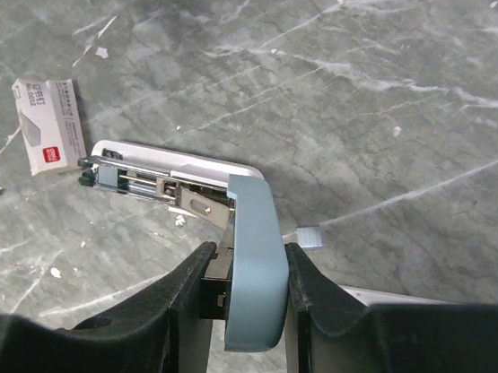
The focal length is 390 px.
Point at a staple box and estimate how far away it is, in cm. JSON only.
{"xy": [43, 126], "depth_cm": 22.2}
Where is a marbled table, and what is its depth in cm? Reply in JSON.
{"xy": [434, 90], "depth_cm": 19.8}
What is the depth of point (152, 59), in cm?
22.8
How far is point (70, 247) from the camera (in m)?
0.248
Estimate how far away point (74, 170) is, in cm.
24.3
